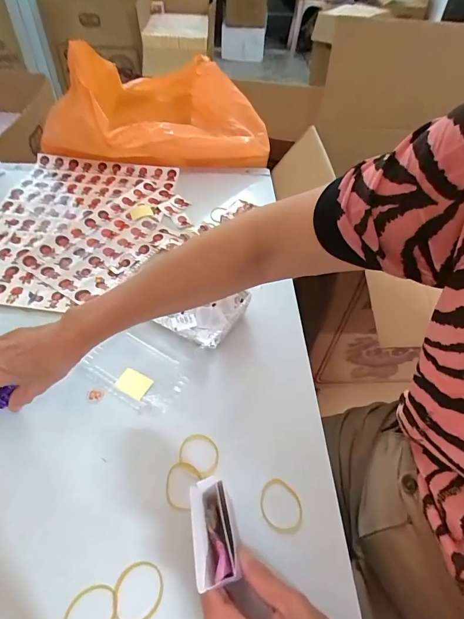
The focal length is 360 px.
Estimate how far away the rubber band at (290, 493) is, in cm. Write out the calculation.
Opposite edges: (281, 479), (281, 533)
True size ≈ 5.5 cm
Apparent size = 533 − 479 = 54 px
Distance = focal length × true size ÷ apparent size = 360 × 5.5 ÷ 54 = 36.7 cm
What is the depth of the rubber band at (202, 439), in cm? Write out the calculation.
Opposite edges: (198, 433), (198, 478)
True size ≈ 4.9 cm
Apparent size = 478 − 433 = 45 px
Distance = focal length × true size ÷ apparent size = 360 × 4.9 ÷ 45 = 39.2 cm
